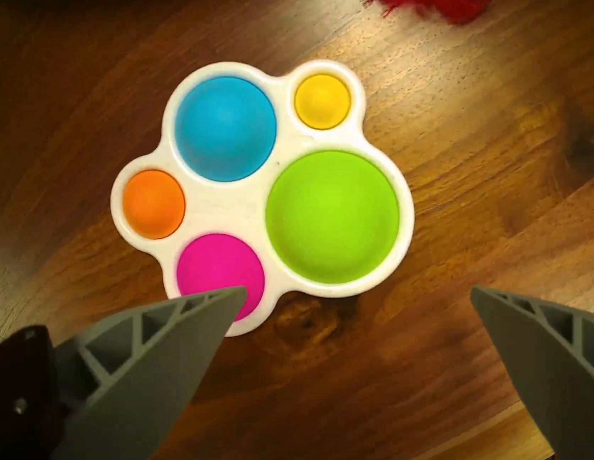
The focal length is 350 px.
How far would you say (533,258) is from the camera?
0.487 ft

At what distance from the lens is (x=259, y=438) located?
0.187 m

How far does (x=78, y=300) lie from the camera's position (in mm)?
194

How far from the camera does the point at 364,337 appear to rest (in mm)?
169

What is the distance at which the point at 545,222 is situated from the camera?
145mm

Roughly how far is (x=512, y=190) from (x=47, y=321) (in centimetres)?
26.4

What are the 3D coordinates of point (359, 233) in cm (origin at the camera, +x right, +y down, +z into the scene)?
(2.8, 0.2, 15.4)

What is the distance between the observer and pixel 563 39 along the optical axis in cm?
13.0

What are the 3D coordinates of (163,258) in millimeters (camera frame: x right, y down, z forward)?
(-64, 14, 173)

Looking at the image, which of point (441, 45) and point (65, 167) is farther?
point (65, 167)

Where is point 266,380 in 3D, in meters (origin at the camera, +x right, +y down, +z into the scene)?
(-0.017, 0.077, 0.181)

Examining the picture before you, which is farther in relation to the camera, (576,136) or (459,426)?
(459,426)

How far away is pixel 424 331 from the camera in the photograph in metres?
0.163

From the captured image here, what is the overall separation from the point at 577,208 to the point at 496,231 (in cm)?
4.3

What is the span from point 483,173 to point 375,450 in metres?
0.154

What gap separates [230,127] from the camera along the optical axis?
0.156 m

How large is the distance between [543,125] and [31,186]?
272 mm

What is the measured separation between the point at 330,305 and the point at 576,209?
0.130 m

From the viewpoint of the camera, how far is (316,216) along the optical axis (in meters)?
0.157

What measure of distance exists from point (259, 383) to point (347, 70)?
16.0cm

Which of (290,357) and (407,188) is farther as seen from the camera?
(290,357)
